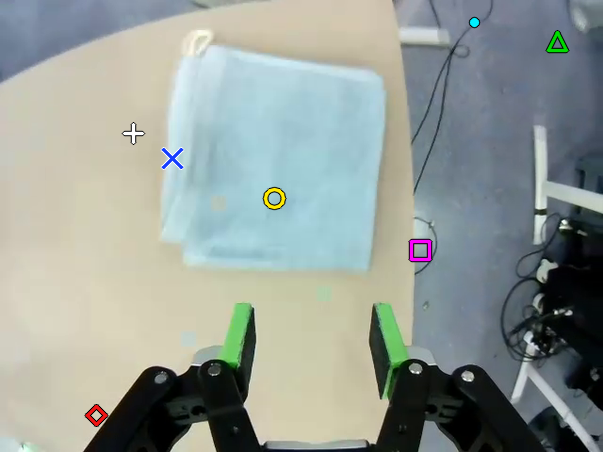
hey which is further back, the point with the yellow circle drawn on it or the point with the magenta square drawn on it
the point with the magenta square drawn on it

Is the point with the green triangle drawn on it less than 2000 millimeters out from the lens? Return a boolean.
true

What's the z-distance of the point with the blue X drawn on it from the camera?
about 263 millimeters

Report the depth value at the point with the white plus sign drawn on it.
about 283 millimeters

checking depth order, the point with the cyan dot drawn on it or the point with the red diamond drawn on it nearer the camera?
the point with the red diamond drawn on it

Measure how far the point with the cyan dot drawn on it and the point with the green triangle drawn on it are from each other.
about 458 millimeters

